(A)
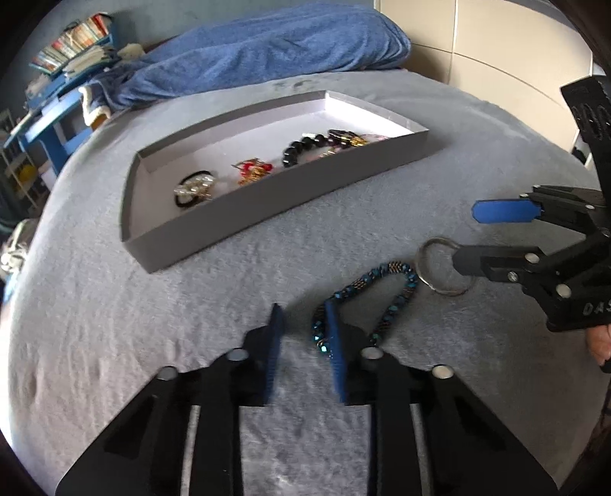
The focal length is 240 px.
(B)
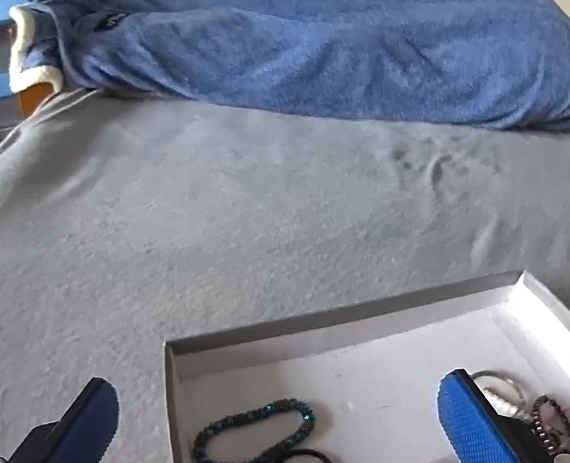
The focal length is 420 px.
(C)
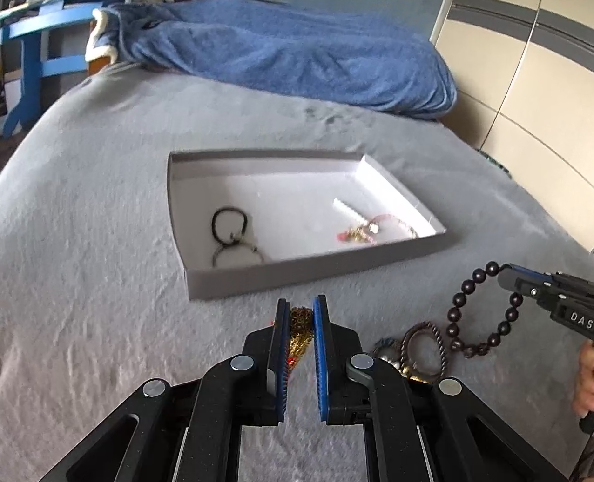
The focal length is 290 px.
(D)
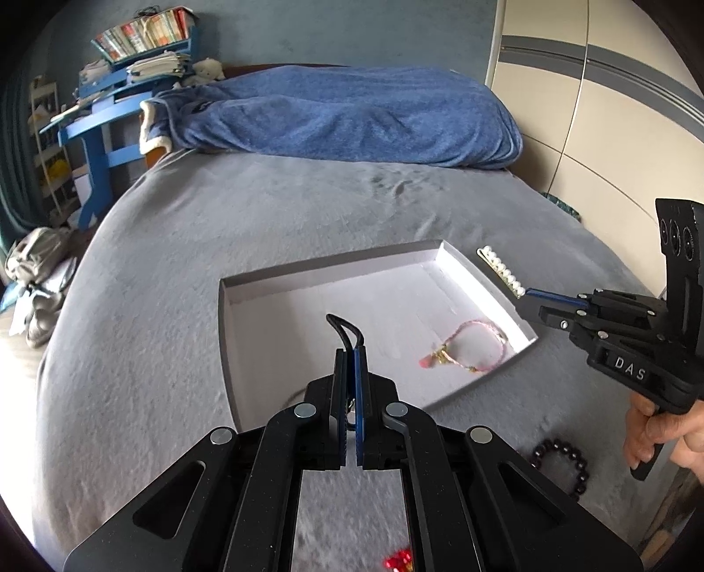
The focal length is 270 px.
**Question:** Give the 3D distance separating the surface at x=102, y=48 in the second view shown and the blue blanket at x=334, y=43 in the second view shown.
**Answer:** about 46.8 cm

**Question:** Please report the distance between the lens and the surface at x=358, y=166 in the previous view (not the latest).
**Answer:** about 43.9 cm

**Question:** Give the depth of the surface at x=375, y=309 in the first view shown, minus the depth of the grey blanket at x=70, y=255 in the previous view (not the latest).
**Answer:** -7.4 cm

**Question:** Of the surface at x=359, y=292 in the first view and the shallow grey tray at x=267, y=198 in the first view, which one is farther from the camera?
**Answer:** the shallow grey tray at x=267, y=198 in the first view

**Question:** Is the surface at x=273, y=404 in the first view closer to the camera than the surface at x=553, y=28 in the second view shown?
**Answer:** yes

